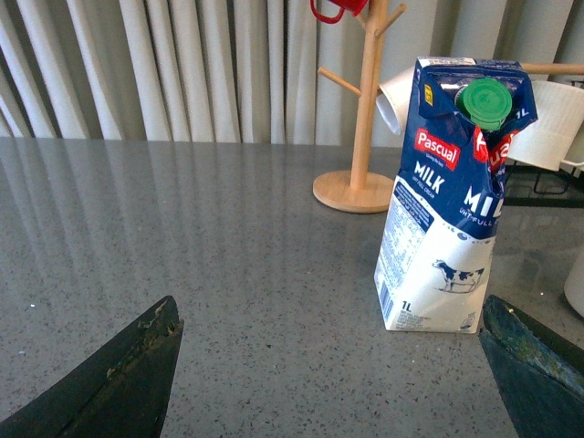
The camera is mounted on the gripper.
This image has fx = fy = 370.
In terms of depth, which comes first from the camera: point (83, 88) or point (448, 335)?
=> Point (448, 335)
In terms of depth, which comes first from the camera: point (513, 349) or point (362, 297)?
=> Point (513, 349)
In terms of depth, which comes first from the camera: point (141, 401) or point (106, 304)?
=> Point (141, 401)
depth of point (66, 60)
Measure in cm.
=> 67.7 centimeters
